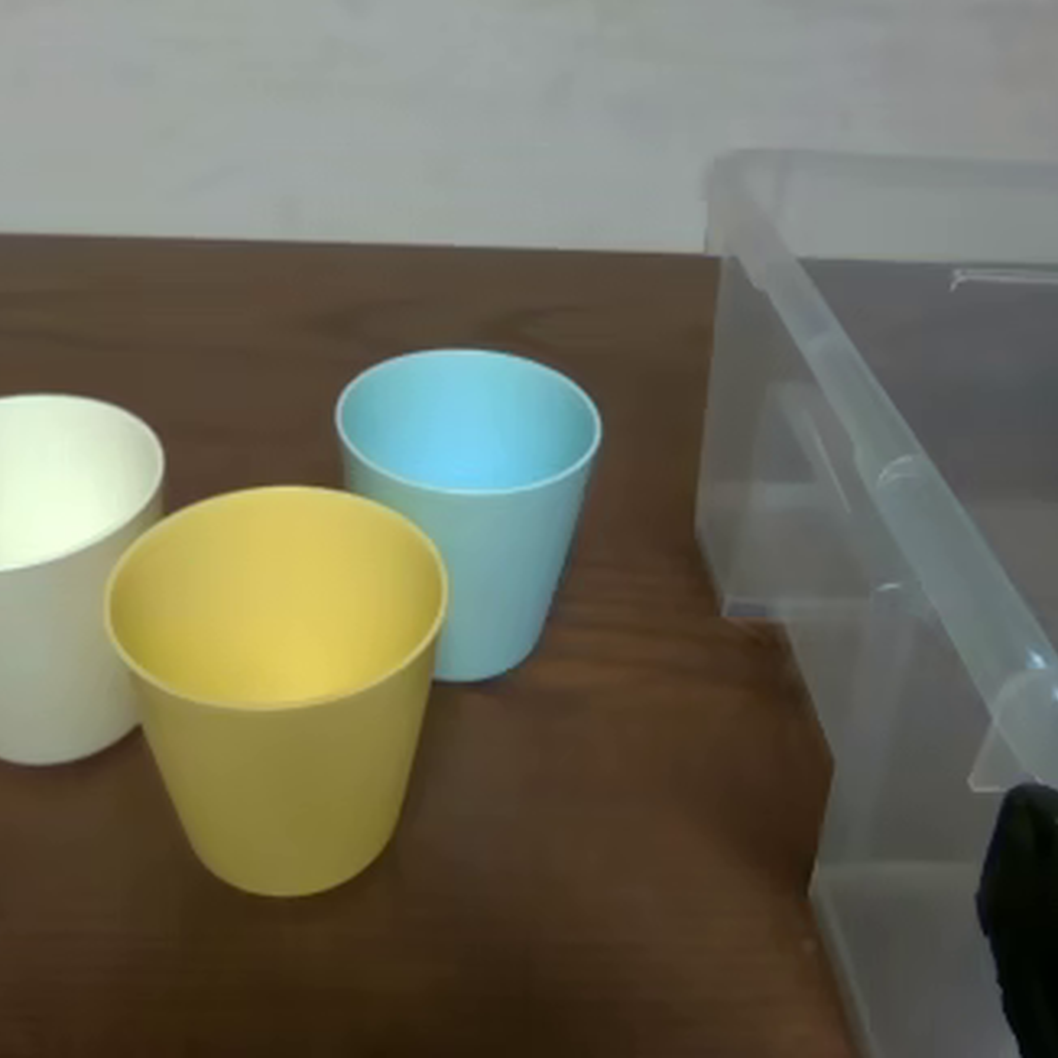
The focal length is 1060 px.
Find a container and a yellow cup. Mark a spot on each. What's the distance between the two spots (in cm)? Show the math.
Container: pixel (1027, 339), depth ≈ 37.5 cm
Yellow cup: pixel (277, 592), depth ≈ 27.9 cm
Difference in the image plane ≈ 26.3 cm
Depth difference = 37.5 - 27.9 = 9.6 cm
Distance = √(difference in the image plane² + depth difference²) = √(26.3² + 9.6²) = 28.0 cm
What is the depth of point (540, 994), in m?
0.25
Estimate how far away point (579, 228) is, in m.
0.60
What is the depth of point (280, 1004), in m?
0.25
